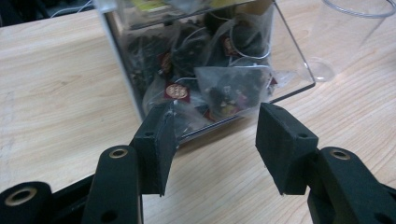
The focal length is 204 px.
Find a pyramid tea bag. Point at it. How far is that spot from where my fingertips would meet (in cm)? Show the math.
Where the fingertips would meet: pixel (215, 125), depth ≈ 11.4 cm
Pyramid tea bag: pixel (231, 91), depth ≈ 14.6 cm
Forward = object depth - fingertip depth = 14.6 - 11.4 = 3.2 cm
Right of the fingertips ≈ 1.4 cm
Down from the fingertips ≈ -2.2 cm
Straight-line distance = sqrt(forward^2 + right^2 + down^2) = sqrt(3.2^2 + 1.4^2 + (-2.2)^2) = 4.1 cm
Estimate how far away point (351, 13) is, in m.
0.20
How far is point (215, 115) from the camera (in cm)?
15.0
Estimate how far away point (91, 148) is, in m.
0.20
